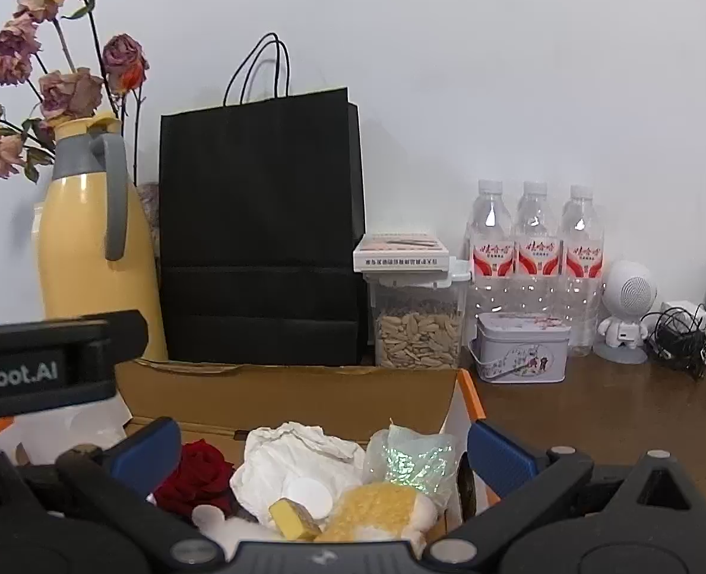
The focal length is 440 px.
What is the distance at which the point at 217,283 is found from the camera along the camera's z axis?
1.730ft

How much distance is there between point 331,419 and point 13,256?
778mm

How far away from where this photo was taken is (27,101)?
635 millimetres

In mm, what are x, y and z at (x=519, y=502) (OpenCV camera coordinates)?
(30, 37, 67)

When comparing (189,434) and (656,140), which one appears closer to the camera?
(189,434)

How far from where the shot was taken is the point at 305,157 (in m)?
0.483

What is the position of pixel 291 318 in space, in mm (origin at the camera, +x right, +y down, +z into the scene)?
(-73, 37, 518)

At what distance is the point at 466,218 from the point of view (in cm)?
58.4

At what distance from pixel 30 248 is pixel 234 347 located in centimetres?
52.9

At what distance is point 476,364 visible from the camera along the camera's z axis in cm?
51.9

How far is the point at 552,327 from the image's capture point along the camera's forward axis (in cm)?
46.9

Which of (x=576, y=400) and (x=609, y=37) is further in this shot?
(x=609, y=37)

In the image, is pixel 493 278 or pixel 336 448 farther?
pixel 493 278

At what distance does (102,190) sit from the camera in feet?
1.299

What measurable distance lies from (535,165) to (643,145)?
185 mm

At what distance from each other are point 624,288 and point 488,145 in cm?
26.3

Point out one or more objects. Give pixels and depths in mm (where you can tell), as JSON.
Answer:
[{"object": "shiny clear bag", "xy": [411, 462]}, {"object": "yellow fuzzy toy", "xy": [373, 510], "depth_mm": 196}, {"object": "open cardboard box", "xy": [290, 394], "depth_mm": 355}, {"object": "small yellow block", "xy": [293, 519], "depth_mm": 186}]

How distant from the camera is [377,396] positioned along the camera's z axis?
346mm
